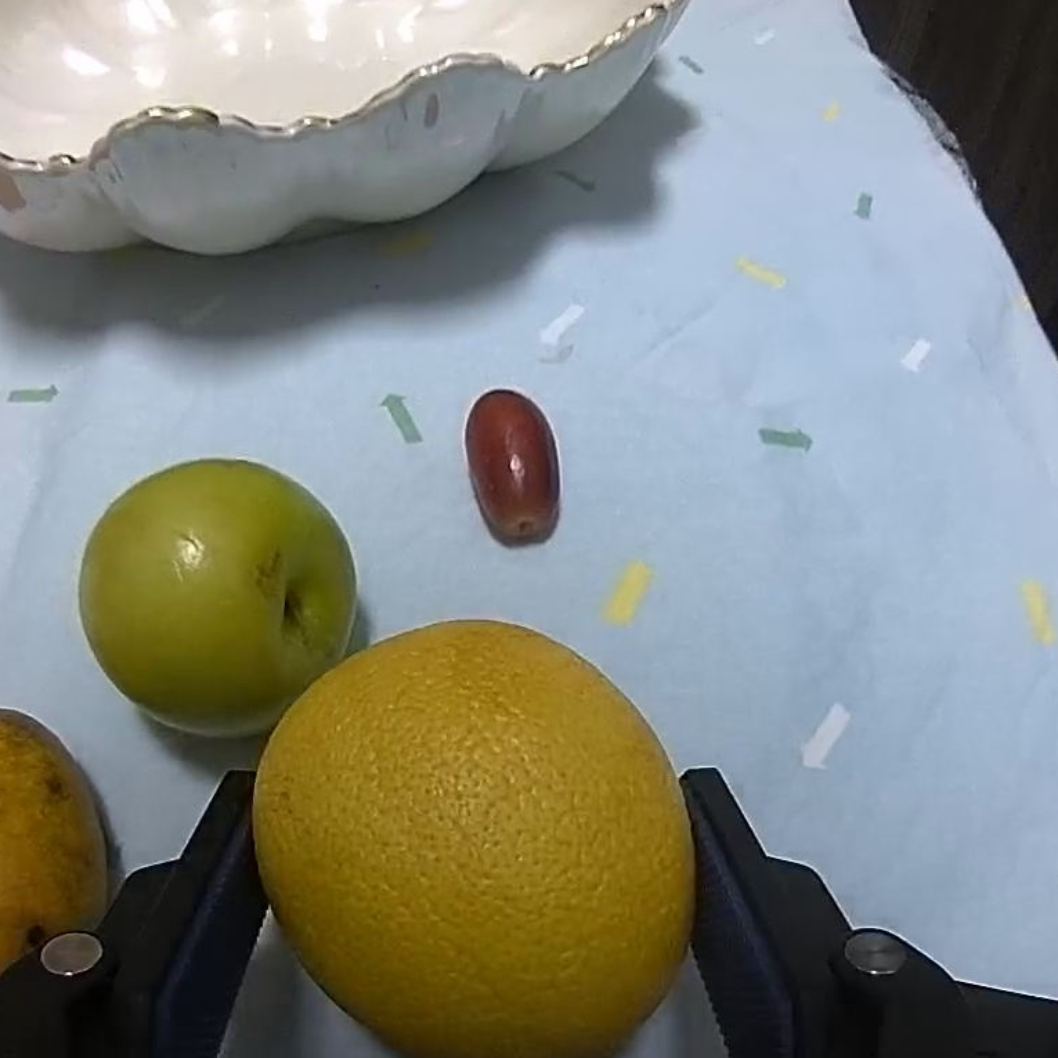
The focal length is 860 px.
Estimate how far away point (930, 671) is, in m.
0.155
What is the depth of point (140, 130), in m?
0.147
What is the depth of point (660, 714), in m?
0.154
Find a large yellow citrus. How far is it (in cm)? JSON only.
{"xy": [476, 862], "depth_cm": 8.3}
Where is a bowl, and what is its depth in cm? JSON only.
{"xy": [307, 50], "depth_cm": 29.5}
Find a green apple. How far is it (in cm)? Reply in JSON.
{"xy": [216, 574], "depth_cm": 12.5}
